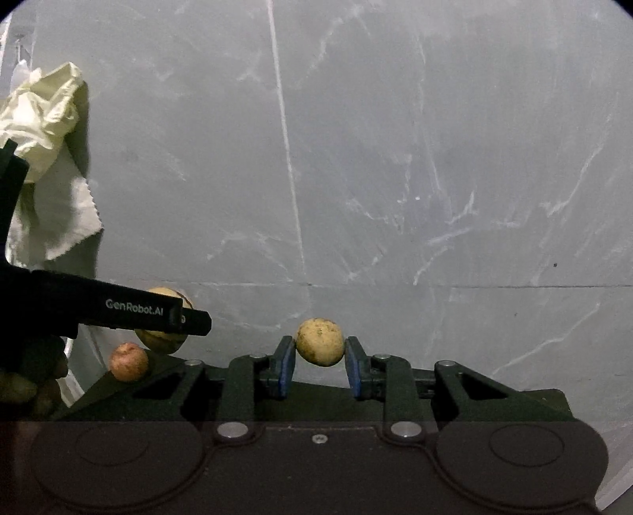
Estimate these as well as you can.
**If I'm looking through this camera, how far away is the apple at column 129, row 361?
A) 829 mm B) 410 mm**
B

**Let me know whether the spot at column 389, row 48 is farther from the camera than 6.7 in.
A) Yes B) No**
A

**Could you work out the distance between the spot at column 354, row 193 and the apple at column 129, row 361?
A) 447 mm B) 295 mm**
A

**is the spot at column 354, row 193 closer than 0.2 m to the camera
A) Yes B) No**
B

